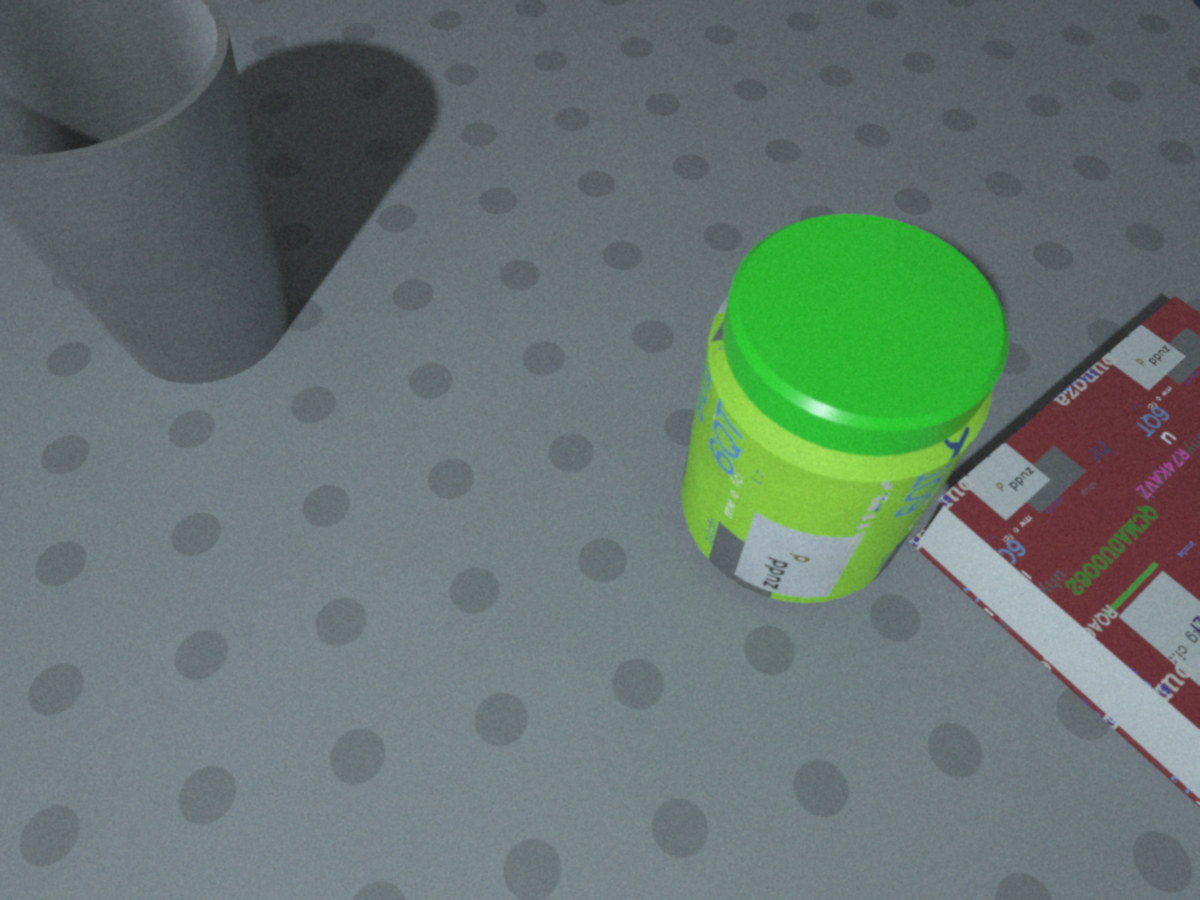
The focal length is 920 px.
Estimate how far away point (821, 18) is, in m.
0.447
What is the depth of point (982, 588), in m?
0.286
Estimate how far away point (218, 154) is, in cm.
26.0
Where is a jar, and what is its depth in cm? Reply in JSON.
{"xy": [836, 402], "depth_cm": 20.6}
